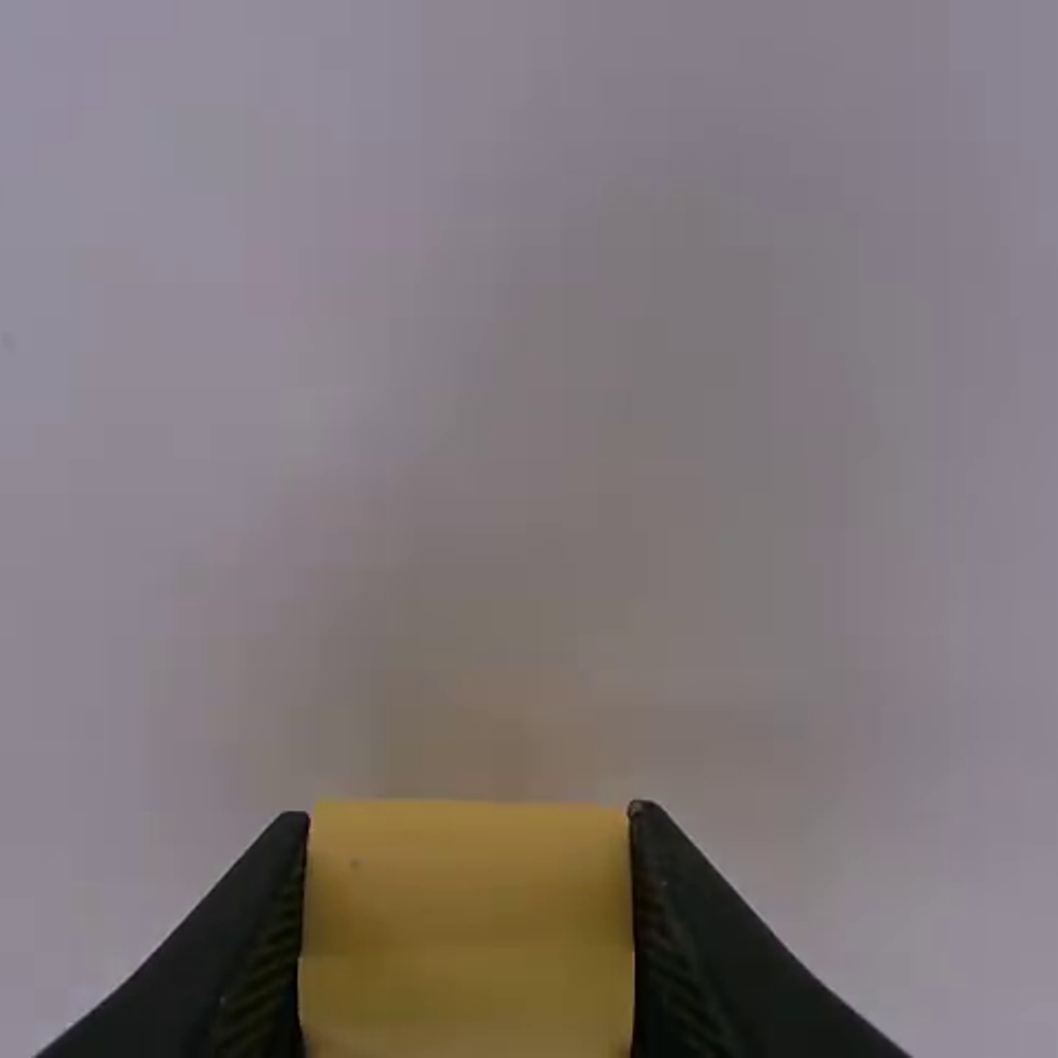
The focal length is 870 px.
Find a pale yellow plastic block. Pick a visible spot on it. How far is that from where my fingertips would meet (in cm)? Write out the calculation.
Where the fingertips would meet: pixel (465, 856), depth ≈ 9.5 cm
Pale yellow plastic block: pixel (468, 926), depth ≈ 8.0 cm
Ahead = object depth - fingertip depth = 8.0 - 9.5 = -1.5 cm
Right of the fingertips ≈ 0.0 cm
Down from the fingertips ≈ 0.1 cm
Distance = √(ahead² + right² + down²) = √((-1.5)² + 0.0² + 0.1²) = 1.5 cm
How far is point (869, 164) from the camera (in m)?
0.093
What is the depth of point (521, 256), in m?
0.099
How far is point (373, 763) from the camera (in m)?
0.118
